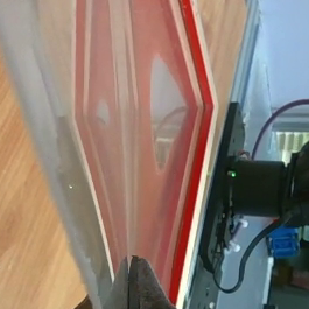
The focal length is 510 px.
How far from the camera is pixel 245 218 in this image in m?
0.679

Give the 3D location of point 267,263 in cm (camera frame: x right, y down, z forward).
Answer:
(21.6, 20.9, 96.1)

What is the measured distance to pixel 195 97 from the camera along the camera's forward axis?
1.414ft

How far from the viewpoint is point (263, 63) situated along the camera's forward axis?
31.43 inches

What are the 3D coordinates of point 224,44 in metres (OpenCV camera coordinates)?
(0.074, -0.115, 0.555)

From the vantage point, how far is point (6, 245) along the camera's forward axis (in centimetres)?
20.7

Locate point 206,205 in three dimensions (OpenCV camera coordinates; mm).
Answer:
(53, 54, 522)

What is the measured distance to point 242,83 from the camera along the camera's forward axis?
0.657 meters

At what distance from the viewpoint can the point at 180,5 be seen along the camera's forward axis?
37.6 centimetres

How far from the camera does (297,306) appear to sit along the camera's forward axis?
4596 millimetres

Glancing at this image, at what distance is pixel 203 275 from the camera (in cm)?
51.3

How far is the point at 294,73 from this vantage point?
33.49 inches
